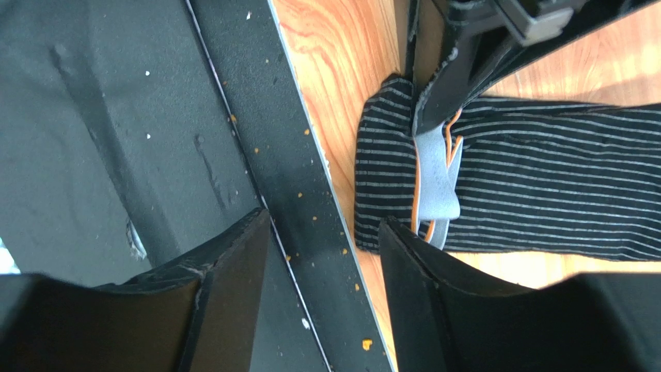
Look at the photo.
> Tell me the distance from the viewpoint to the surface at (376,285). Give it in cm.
19.3
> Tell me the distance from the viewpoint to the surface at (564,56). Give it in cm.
18.8
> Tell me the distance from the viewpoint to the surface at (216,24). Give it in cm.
17.4
